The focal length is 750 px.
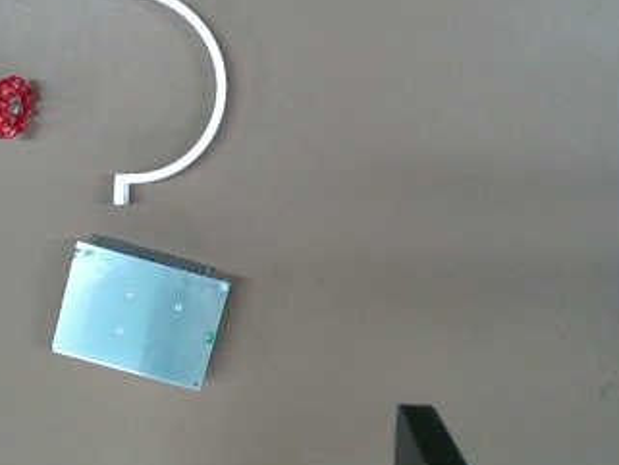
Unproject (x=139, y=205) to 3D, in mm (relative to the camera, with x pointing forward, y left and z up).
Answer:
(631, 146, 23)

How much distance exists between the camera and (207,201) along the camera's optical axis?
2.084 ft

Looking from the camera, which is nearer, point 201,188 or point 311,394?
point 201,188

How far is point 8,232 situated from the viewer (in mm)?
626

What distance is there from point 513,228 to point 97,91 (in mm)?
373

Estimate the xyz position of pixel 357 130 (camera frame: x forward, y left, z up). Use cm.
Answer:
(63.3, -3.9, 8.6)

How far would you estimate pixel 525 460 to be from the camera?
0.71 metres

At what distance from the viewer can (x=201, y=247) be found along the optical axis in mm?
644

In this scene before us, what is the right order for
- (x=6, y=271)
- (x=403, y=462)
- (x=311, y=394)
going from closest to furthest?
(x=403, y=462) → (x=6, y=271) → (x=311, y=394)

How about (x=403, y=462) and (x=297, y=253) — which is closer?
(x=403, y=462)

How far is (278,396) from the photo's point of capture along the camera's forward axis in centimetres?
67.9

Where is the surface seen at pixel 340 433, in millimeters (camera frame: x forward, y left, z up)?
(692, -25, -177)

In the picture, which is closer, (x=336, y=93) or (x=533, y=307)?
(x=336, y=93)

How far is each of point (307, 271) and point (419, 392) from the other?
14.9 centimetres

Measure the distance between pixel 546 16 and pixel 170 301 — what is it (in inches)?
15.31

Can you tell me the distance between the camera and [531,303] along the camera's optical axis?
26.80 inches

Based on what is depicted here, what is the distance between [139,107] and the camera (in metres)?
0.61

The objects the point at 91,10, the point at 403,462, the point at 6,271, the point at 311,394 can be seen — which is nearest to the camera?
the point at 403,462

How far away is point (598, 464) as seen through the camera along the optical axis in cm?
71.9

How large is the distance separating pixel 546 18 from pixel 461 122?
4.29 inches

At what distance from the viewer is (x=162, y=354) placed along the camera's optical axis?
623 mm

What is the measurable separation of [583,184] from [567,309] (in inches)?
4.34

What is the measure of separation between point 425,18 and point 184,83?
20.7 cm
